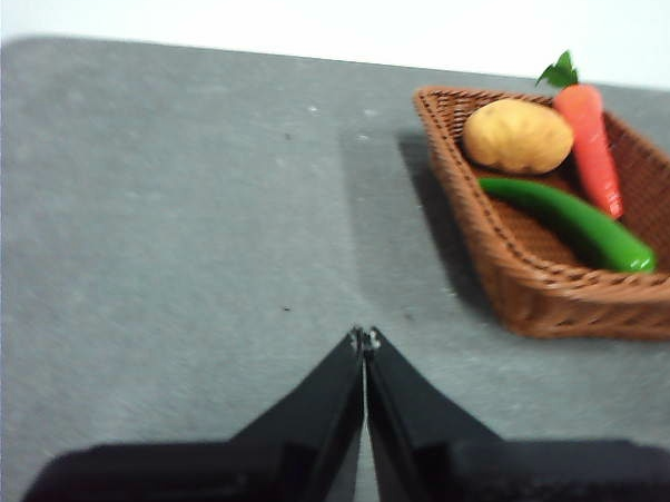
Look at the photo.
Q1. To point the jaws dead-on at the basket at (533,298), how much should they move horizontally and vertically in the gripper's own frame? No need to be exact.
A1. right 89 millimetres; down 49 millimetres

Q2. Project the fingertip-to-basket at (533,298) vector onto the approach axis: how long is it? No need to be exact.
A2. roughly 124 millimetres

